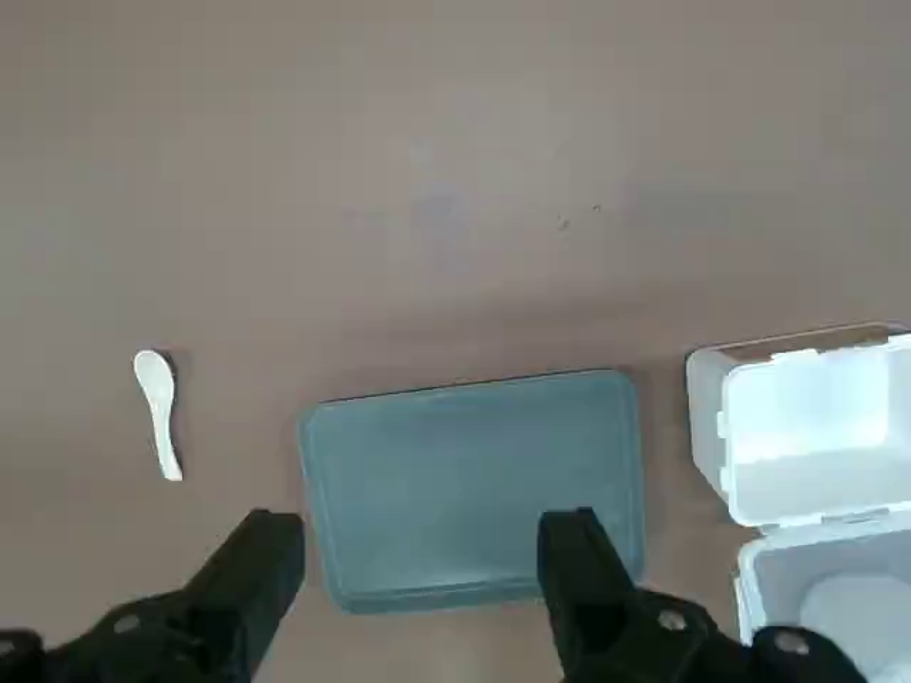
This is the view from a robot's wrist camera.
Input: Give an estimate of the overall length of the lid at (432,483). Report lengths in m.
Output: ~0.355 m
